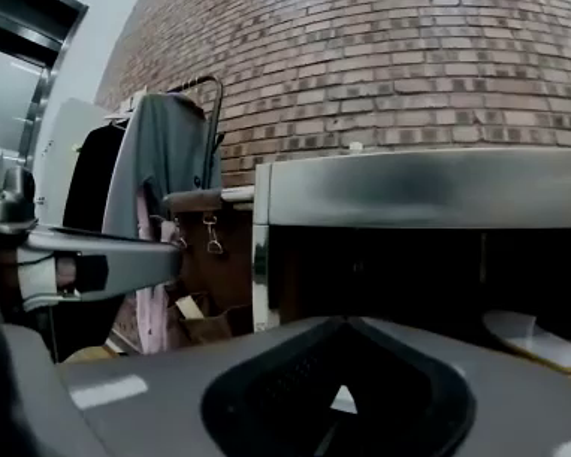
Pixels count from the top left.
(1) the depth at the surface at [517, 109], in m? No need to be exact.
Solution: 0.40 m.
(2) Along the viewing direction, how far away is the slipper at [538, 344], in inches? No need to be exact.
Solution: 8 in.
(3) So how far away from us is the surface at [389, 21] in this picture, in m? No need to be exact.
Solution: 0.59 m.
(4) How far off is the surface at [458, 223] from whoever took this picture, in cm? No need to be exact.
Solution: 17 cm.
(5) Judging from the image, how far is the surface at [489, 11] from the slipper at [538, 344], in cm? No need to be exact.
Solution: 110 cm.
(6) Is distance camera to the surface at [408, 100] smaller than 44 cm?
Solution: No.
